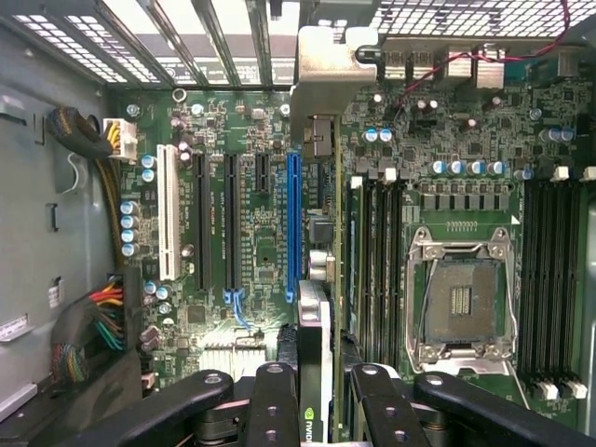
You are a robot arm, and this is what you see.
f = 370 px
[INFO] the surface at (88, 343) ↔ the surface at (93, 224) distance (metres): 0.070
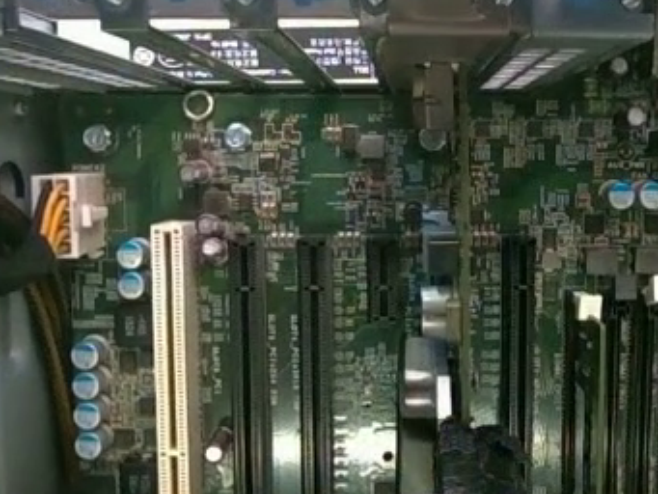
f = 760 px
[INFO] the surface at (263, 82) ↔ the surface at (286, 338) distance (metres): 0.078
